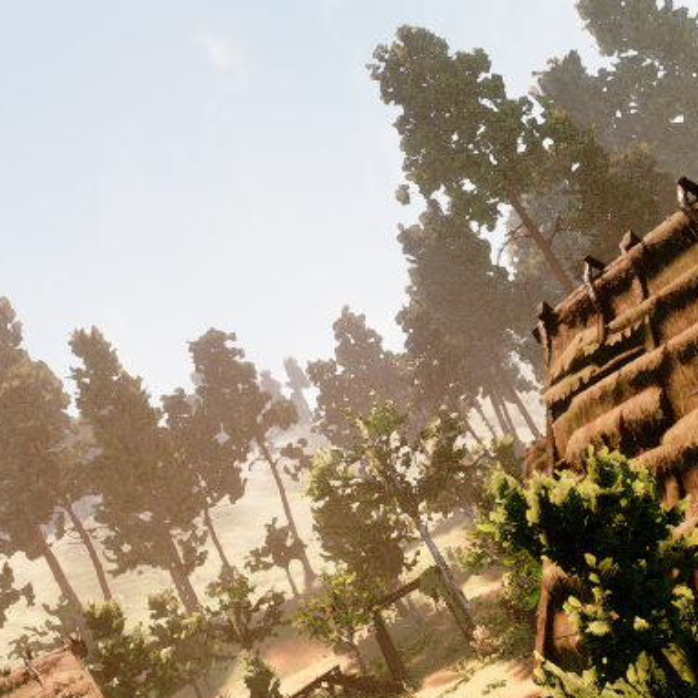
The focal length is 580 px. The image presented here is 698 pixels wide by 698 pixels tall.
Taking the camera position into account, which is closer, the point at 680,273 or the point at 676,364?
the point at 676,364

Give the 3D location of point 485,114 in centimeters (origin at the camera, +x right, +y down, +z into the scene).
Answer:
(1418, -2408, 6013)

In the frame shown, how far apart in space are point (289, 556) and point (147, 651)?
2573 centimetres

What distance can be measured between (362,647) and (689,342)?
38095 millimetres

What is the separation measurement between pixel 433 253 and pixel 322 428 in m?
26.1

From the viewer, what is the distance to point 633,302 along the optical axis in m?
9.07

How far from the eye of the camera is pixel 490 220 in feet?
188

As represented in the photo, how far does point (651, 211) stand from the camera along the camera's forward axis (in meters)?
55.4

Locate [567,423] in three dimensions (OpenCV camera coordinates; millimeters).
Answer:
(3455, 1167, 8964)

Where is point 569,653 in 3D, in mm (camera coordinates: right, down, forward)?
(2707, 3723, 6881)

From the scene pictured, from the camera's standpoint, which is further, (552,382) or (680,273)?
(552,382)

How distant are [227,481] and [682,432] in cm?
5849

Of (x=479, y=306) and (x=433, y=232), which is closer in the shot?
(x=433, y=232)

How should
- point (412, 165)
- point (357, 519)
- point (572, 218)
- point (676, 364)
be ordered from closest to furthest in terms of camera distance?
1. point (676, 364)
2. point (357, 519)
3. point (572, 218)
4. point (412, 165)

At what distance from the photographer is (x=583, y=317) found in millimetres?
10026

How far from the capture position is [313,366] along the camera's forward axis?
241 feet

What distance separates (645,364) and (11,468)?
6071 cm

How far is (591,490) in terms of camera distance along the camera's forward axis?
364cm

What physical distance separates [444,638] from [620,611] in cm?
2897

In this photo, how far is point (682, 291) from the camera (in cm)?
817

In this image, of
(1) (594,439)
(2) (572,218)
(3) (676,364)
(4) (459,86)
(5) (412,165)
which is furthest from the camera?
(5) (412,165)

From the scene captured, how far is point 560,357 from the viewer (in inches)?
399

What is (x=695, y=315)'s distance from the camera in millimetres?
7782
